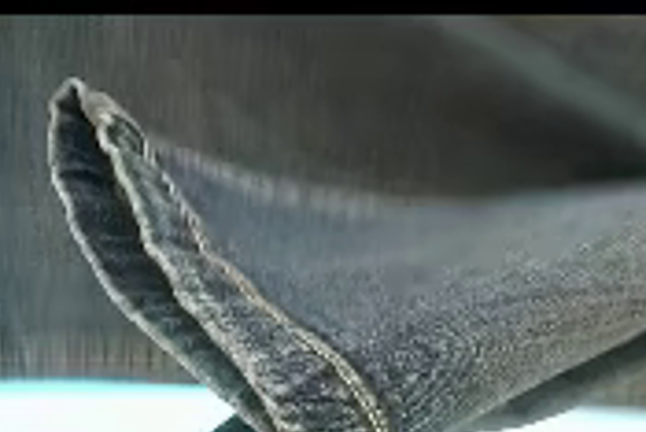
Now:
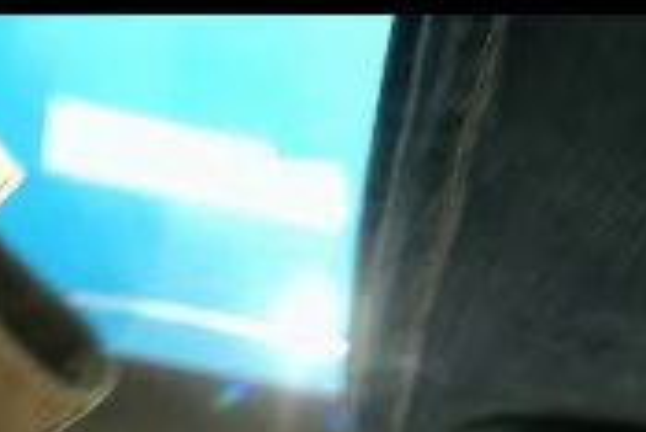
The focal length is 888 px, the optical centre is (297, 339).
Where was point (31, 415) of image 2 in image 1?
out of view
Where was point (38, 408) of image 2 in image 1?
out of view
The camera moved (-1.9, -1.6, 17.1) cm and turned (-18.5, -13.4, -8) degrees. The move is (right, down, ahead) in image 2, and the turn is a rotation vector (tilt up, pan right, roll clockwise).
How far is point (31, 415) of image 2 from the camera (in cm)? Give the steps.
In image 1: out of view, so can't triangulate
Estimated depth ≈ 19.0 cm
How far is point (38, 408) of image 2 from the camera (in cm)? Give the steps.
In image 1: out of view, so can't triangulate
Estimated depth ≈ 18.8 cm
